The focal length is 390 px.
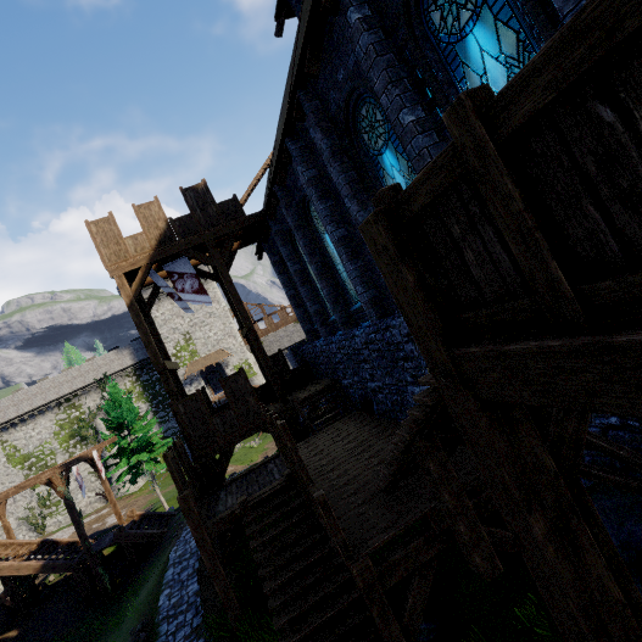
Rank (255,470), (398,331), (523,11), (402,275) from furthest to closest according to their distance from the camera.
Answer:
(255,470)
(398,331)
(523,11)
(402,275)

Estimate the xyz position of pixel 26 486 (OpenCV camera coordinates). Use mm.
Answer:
(-15998, 8952, 21380)

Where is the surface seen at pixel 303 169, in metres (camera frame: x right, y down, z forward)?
(-0.49, -4.35, 10.97)

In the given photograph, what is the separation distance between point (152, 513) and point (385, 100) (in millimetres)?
28915

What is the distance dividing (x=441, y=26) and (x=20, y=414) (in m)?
56.1

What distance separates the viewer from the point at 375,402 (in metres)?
12.7

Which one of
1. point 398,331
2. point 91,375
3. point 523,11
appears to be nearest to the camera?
point 523,11

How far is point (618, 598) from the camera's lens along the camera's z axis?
2.55m

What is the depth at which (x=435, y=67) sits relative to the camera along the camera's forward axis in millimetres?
5700

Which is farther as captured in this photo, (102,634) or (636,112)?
(102,634)

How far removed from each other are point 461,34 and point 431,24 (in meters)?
0.61

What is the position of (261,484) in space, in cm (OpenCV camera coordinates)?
(-184, 498, 1222)

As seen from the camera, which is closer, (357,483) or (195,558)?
(357,483)

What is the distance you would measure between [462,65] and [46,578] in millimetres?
38119

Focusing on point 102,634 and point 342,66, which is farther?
point 102,634

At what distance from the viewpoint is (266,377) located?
19.0 metres

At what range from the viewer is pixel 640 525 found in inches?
183

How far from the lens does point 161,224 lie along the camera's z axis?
15891 millimetres

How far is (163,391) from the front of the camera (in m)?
49.5

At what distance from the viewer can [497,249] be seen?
6.39 feet

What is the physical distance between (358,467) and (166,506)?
26.5 m

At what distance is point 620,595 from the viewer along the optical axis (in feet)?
8.40

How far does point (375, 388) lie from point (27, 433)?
1976 inches
